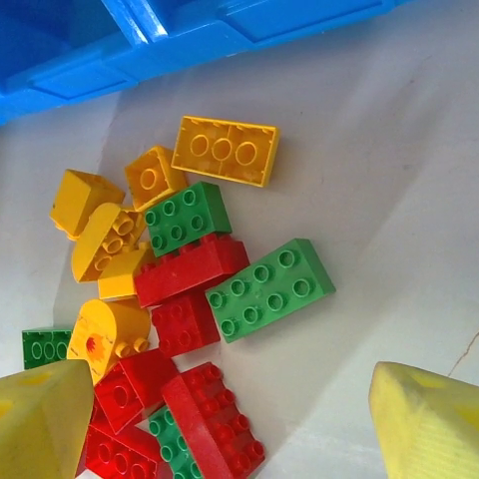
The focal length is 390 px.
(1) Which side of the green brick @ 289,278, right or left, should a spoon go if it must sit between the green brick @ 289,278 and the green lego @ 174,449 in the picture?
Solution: left
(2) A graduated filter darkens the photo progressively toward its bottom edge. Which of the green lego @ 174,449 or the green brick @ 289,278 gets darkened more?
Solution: the green lego
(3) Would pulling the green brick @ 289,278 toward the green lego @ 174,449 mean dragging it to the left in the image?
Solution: yes
